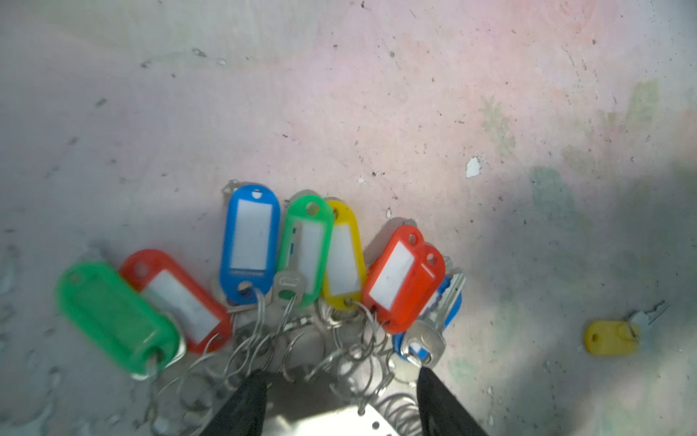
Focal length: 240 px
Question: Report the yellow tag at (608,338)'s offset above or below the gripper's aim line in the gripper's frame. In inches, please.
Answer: Move 1.6in down.

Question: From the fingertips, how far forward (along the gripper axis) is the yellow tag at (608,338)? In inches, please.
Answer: Something like 2.2in.

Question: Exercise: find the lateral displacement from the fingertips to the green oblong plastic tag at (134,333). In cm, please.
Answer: 7.6cm to the left.

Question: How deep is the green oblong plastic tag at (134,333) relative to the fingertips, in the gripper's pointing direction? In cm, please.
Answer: 0.7cm or so.

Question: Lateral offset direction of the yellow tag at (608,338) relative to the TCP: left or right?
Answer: Right, I think.

